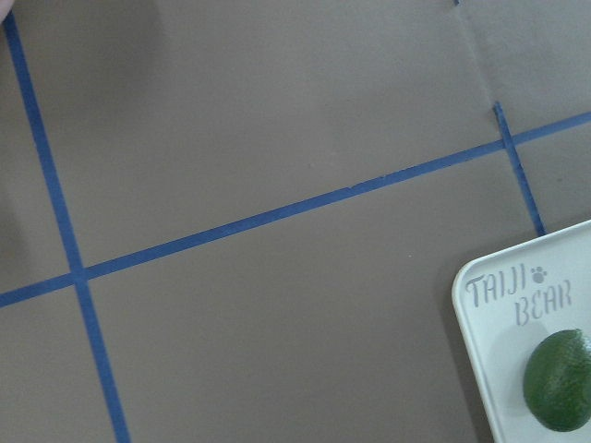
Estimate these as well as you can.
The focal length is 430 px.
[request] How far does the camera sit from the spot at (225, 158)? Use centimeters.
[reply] Depth: 36.8 cm.
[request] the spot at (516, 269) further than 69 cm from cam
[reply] no
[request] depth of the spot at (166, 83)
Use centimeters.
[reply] 36.6 cm from the camera.
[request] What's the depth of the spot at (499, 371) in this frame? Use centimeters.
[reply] Maybe 38.5 cm.
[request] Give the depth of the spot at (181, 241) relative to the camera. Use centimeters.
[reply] About 35.4 cm.
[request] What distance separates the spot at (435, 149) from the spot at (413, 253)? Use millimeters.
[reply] approx 101 mm
